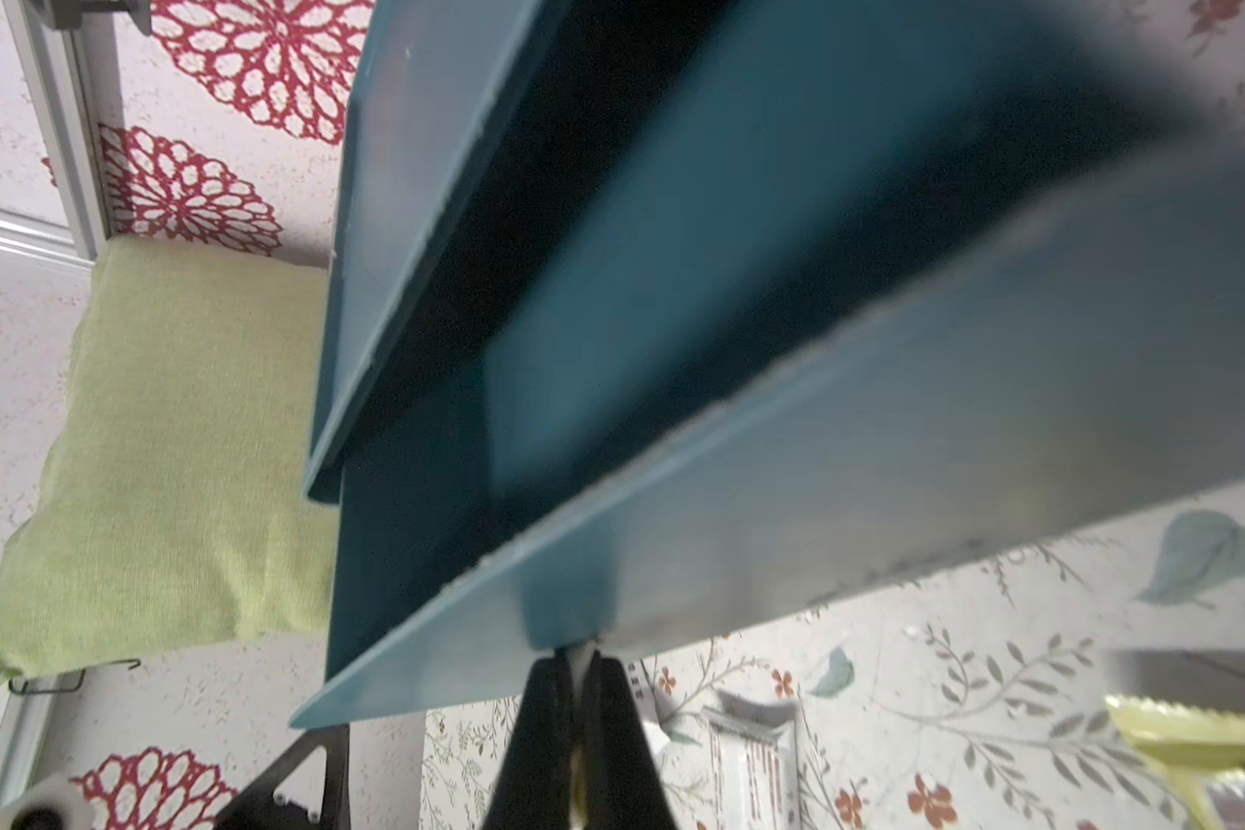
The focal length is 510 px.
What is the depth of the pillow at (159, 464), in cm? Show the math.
Real span ≈ 37.7 cm
Opposite edges: (138, 656), (184, 243)
Apparent span = √((184 - 138)² + (656 - 243)²) = 416 px
Distance from the camera = focal length · real span / apparent span = 510 · 37.7 / 416 = 46.2 cm
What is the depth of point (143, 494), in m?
0.435
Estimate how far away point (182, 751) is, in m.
0.548
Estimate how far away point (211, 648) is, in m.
0.586
